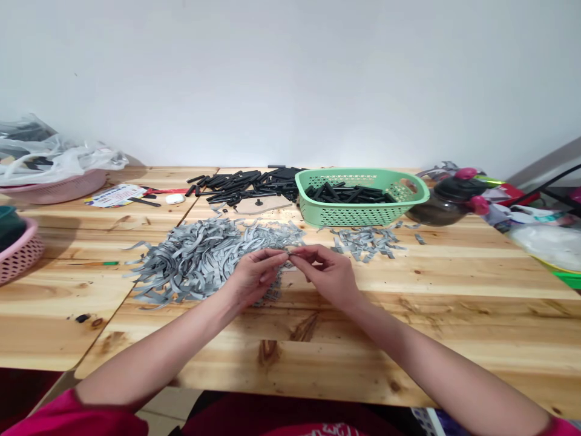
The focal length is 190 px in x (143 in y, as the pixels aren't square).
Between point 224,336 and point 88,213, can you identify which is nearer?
point 224,336

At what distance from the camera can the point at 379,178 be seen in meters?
0.543

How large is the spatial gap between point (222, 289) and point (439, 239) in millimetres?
498

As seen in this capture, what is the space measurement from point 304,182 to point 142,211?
0.474 m

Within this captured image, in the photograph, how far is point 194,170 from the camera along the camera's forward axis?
2.353 ft

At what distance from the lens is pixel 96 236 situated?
416 mm

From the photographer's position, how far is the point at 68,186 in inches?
19.42

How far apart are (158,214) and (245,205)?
246 millimetres

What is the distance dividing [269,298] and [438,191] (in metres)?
0.478

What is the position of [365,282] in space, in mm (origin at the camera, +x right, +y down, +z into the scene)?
(139, 161, 372)

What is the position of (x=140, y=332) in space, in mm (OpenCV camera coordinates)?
(-234, 236, 272)

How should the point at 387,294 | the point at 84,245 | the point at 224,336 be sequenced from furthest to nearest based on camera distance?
the point at 84,245 > the point at 387,294 > the point at 224,336

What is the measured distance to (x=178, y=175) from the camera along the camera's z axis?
0.681 meters

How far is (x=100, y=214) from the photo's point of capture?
0.483 metres

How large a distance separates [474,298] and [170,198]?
2.489 ft

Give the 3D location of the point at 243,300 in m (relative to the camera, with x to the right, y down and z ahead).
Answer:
(-0.070, 0.159, 0.269)

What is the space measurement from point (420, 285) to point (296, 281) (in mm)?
227

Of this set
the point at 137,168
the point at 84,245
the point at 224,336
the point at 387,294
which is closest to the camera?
the point at 224,336

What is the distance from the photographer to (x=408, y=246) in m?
0.454

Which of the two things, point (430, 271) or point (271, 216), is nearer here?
point (430, 271)

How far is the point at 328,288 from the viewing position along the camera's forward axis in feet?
0.859

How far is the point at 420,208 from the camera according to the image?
0.513 meters

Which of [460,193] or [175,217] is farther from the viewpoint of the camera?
[175,217]
